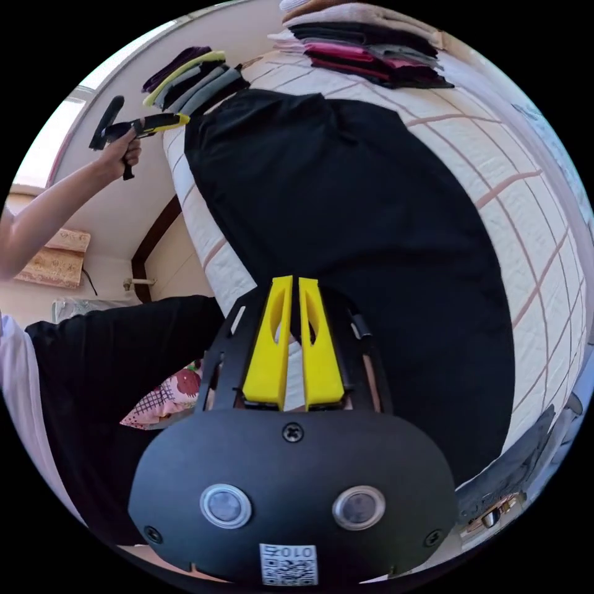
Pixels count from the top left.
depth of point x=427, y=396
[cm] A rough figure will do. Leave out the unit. 18
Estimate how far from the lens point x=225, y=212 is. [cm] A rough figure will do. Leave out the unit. 25
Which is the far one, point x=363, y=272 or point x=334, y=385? point x=363, y=272
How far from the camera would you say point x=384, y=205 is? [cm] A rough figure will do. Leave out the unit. 19
